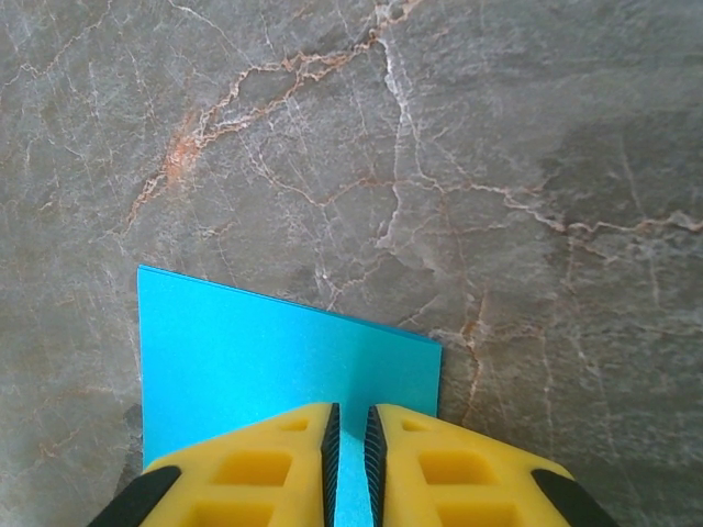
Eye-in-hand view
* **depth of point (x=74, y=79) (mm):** 131
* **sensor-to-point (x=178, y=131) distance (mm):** 111
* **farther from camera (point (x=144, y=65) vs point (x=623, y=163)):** point (x=144, y=65)
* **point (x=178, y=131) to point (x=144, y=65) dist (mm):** 22
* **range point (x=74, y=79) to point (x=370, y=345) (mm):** 123
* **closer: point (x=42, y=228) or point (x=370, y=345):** point (x=370, y=345)
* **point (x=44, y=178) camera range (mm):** 147
